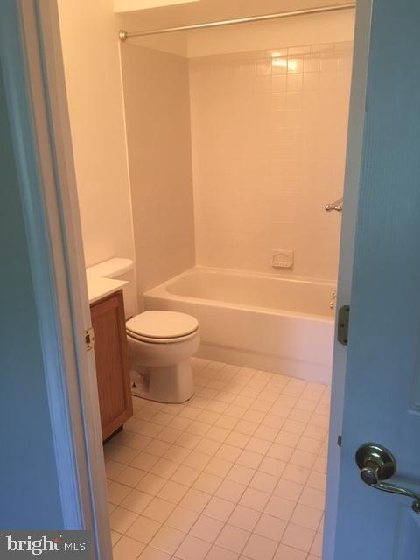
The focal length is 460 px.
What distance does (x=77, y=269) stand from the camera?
1.18 metres

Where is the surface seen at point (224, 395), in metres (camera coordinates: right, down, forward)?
(0.09, 0.68, 2.74)

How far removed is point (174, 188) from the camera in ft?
11.3

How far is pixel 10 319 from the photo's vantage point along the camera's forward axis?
1219 millimetres

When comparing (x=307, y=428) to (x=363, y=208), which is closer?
(x=363, y=208)

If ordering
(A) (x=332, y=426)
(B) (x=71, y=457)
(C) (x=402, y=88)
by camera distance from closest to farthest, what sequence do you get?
(C) (x=402, y=88), (A) (x=332, y=426), (B) (x=71, y=457)

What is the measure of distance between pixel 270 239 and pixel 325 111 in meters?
0.97

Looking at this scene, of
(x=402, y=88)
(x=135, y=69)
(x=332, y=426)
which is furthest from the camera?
(x=135, y=69)

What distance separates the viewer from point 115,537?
178 cm

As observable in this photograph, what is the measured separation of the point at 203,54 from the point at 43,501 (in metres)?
3.06

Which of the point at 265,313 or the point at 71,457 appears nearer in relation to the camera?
the point at 71,457

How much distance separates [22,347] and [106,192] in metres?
1.67

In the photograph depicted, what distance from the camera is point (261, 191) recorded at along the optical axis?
3.45 metres

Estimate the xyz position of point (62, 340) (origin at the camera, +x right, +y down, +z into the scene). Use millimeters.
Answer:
(-372, 153, 1170)

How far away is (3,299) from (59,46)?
0.64 metres

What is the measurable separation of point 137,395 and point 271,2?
2359 mm

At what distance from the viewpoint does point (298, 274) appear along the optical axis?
3.51 metres

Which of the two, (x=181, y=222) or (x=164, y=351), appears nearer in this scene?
(x=164, y=351)

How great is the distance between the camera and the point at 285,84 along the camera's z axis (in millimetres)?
3176

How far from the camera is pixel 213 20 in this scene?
2.80 metres

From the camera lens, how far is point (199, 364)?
314 cm

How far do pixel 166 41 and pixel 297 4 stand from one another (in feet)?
3.06

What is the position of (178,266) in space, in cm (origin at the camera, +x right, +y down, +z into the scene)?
(-24, -11, 362)
